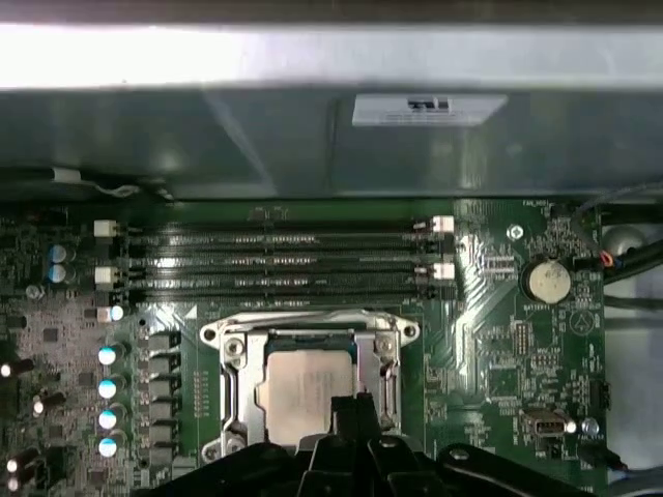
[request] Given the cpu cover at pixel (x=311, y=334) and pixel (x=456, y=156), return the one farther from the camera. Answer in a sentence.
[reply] Depth comparison of the cpu cover at pixel (x=311, y=334) and pixel (x=456, y=156): the farther is the cpu cover at pixel (x=311, y=334).
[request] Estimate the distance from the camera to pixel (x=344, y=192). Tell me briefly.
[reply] From the lens, pixel (x=344, y=192) is about 0.179 m away.
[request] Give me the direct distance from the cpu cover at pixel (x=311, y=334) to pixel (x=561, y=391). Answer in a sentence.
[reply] Pixel (x=561, y=391) lies at a distance from the cpu cover at pixel (x=311, y=334) of about 0.125 m.
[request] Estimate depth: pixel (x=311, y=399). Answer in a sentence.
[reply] From where the picture was taken, pixel (x=311, y=399) is about 0.185 m away.
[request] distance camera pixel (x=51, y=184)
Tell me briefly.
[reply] Along the camera's viewing axis, pixel (x=51, y=184) is 0.156 m out.
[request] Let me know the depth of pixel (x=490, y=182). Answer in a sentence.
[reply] Seen from the camera, pixel (x=490, y=182) lies at a depth of 0.162 m.
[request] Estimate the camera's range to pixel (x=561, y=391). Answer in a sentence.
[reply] From where the picture was taken, pixel (x=561, y=391) is about 0.197 m away.
